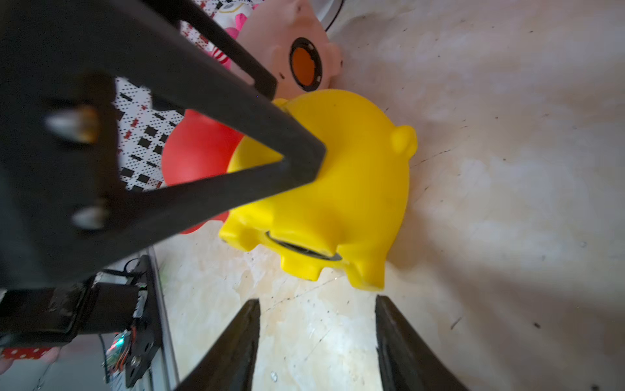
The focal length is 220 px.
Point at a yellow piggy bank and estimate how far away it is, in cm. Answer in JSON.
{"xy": [330, 223], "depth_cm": 10.1}
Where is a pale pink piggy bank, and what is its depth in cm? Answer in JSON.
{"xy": [283, 36], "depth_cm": 18.8}
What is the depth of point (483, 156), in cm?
13.9
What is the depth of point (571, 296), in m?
0.098
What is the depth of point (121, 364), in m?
0.304
